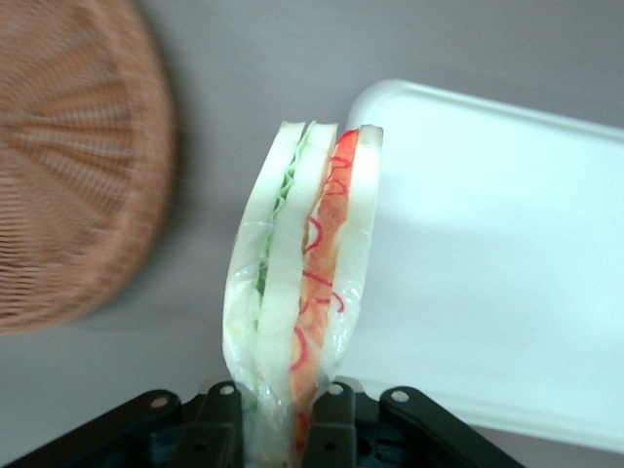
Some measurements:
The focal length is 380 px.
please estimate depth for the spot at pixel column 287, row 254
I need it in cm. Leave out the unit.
12.3

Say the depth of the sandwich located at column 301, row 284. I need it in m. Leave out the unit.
0.119

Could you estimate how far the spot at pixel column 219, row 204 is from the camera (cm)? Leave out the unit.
30.0

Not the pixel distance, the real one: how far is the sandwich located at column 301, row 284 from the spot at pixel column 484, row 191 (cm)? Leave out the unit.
22.8

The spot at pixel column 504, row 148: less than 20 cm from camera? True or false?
false

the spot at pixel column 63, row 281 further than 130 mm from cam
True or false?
true

